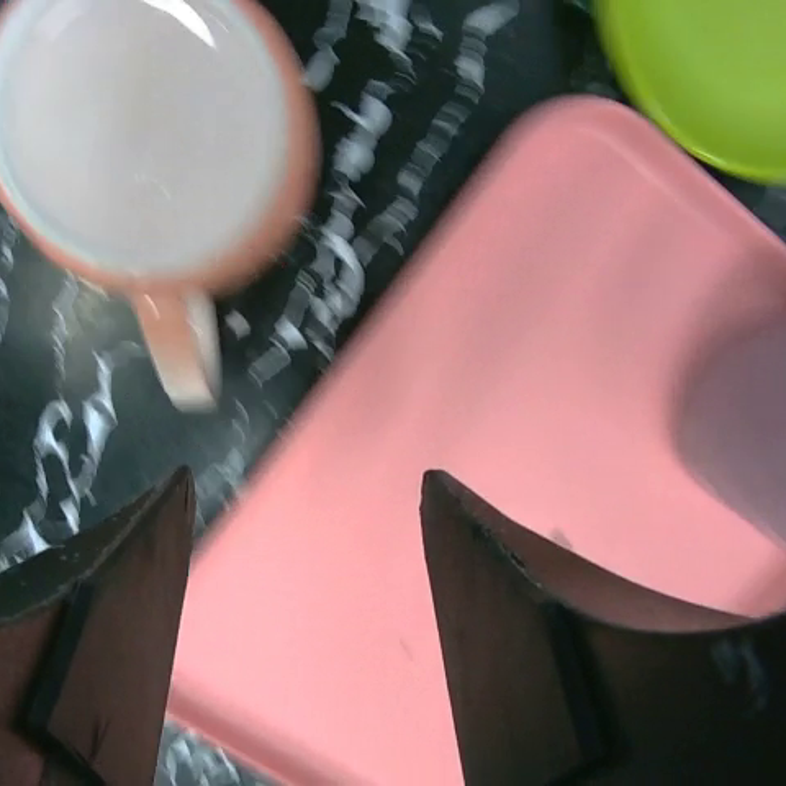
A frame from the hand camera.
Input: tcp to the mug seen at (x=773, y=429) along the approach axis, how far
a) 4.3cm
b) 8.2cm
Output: a
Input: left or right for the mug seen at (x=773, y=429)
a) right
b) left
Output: a
